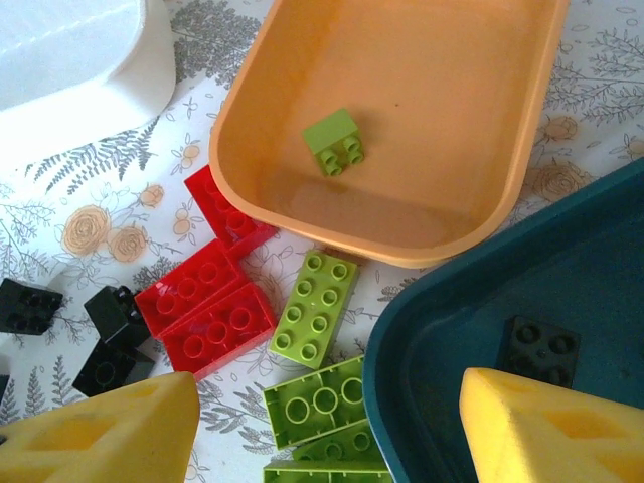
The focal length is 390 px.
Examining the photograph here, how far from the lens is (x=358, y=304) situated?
0.240 meters

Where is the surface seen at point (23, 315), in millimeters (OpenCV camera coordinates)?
(-198, 49, 255)

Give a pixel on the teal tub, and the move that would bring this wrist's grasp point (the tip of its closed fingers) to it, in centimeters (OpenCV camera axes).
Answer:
(443, 333), offset (6.5, 1.6, 12.8)

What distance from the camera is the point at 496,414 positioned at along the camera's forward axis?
0.076 meters

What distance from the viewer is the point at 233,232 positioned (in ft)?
0.814

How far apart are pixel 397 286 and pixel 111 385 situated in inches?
7.09

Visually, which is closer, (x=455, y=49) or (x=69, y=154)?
(x=455, y=49)

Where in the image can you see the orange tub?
(403, 247)

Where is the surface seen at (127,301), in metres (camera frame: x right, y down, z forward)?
(-0.124, 0.038, 0.244)

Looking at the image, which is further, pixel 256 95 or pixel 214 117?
pixel 214 117

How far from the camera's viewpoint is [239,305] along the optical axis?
0.235 m

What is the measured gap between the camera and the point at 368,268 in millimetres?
246

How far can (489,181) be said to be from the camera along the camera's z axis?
237 millimetres

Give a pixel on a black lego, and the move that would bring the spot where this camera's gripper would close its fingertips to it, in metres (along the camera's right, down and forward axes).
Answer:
(540, 350), offset (0.106, 0.019, 0.100)

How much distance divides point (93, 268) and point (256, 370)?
147mm

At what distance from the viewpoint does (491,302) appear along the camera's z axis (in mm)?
221

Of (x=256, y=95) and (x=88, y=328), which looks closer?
(x=256, y=95)

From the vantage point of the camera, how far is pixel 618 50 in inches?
10.29

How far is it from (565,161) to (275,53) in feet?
0.639

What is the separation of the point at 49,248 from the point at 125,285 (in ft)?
0.254
